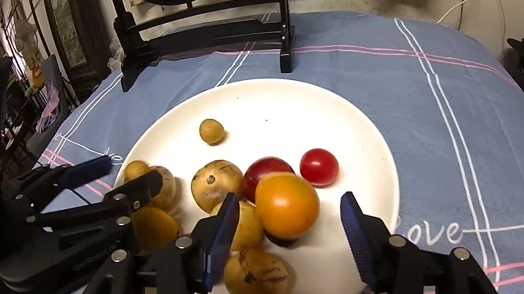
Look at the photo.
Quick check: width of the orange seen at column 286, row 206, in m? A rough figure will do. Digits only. 0.04
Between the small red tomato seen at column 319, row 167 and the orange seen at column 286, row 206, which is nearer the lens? orange
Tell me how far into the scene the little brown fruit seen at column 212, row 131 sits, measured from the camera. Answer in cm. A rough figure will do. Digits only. 23
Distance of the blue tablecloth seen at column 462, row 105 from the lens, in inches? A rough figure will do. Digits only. 9
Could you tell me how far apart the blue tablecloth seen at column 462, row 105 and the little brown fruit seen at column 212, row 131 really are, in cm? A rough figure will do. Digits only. 30
